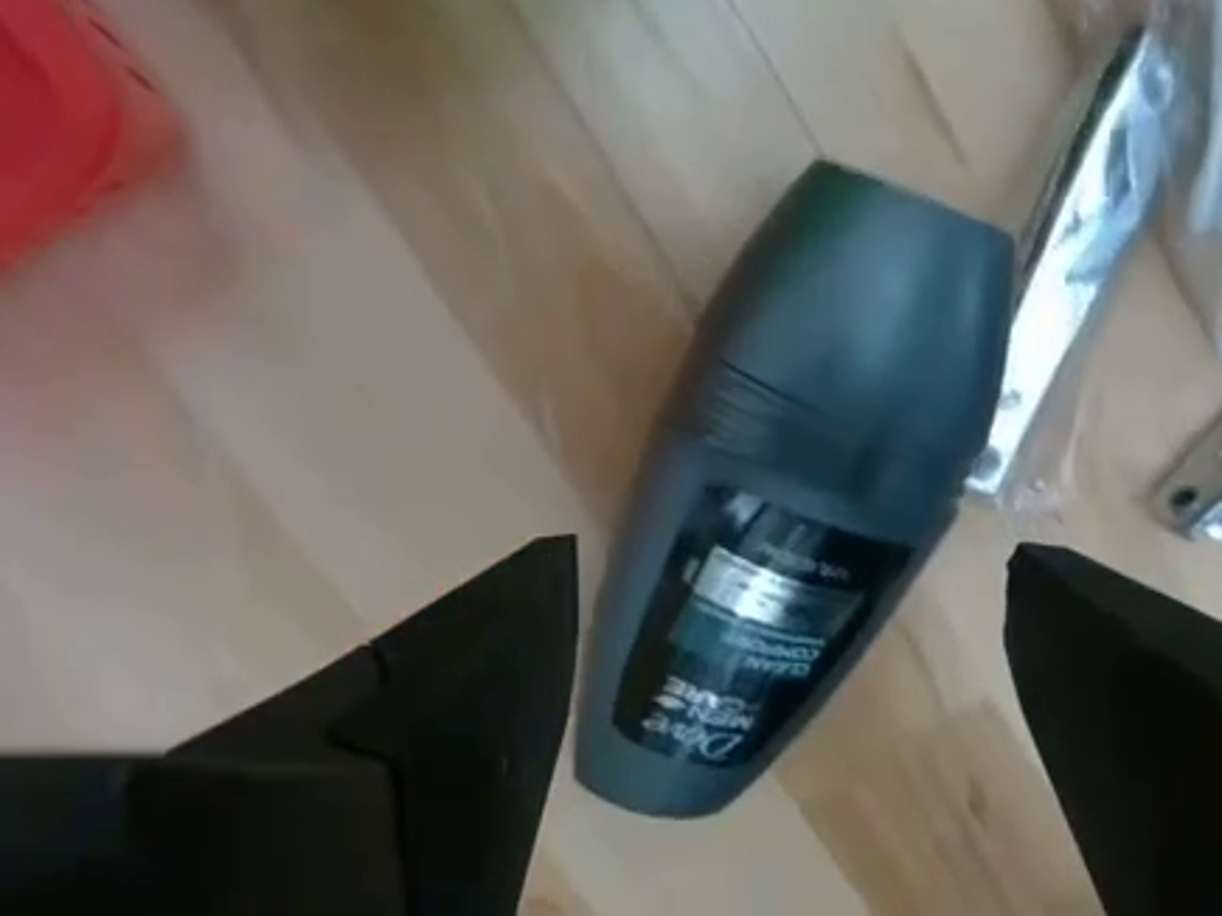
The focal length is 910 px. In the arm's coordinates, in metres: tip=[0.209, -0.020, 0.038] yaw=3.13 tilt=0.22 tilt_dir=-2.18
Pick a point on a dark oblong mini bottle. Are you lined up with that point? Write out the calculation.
Dark oblong mini bottle: at (787, 566)
Spot straight below the gripper: (766, 530)
Error right in the image ≈ 0.003 m
Error up in the image ≈ -0.005 m
Image right, in the arm's axes = (cos(yaw), sin(yaw)) = (cos(3.13), sin(3.13)) = (-1.000, 0.012)
Image up, in the arm's axes = (-sin(yaw), cos(yaw)) = (-0.012, -1.000)
Move = error right × image right + error up × image up = 0.003 × (-1.000, 0.012) + (-0.005) × (-0.012, -1.000) = (-0.003, 0.005) m
New position = tip + move = (0.209, -0.020) + (-0.003, 0.005) = (0.206, -0.015) m
Distance to move = √((-0.003)² + 0.005²) = 0.006 m
Lined up (within 0.02 m)? 0.006 < 0.02, so yes
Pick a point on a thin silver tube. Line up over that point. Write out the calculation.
Thin silver tube: at (1063, 240)
Spot straight below the gripper: (766, 530)
Error right in the image ≈ 0.055 m
Error up in the image ≈ 0.040 m
Image right, in the arm's axes = (cos(yaw), sin(yaw)) = (cos(3.13), sin(3.13)) = (-1.000, 0.012)
Image up, in the arm's axes = (-sin(yaw), cos(yaw)) = (-0.012, -1.000)
Move = error right × image right + error up × image up = 0.055 × (-1.000, 0.012) + 0.040 × (-0.012, -1.000) = (-0.055, -0.039) m
New position = tip + move = (0.209, -0.020) + (-0.055, -0.039) = (0.154, -0.059) m
Distance to move = √((-0.055)² + (-0.039)²) = 0.067 m
Lined up before moving (within 0.02 m)? 0.067 ≥ 0.02, so no
